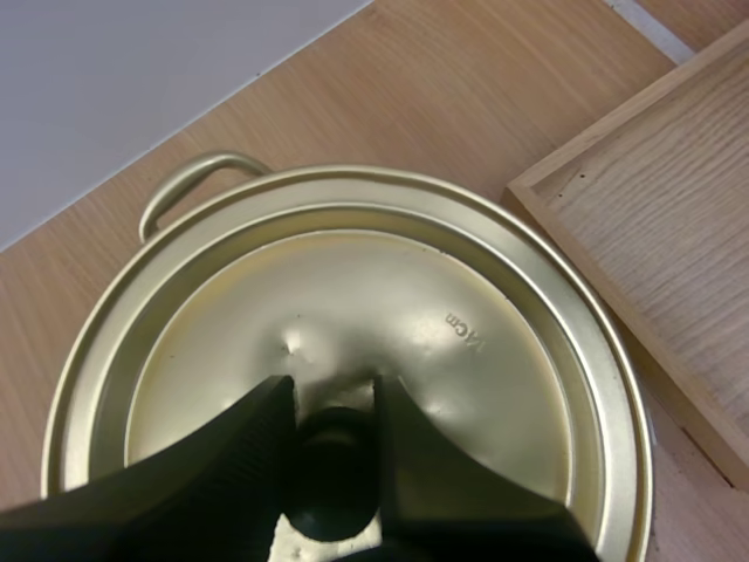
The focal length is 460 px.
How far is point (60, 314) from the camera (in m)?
0.25
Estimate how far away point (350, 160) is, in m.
0.25
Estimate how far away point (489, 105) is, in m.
0.25
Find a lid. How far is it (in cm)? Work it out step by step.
Location: (325, 275)
Edges: (90, 316), (633, 380)
Apparent span = √((633 - 90)² + (380 - 316)²) = 547 px
Physical span ≈ 16.2 cm
Depth = focal length × physical span / apparent span = 460 × 16.2 / 547 = 13.6 cm
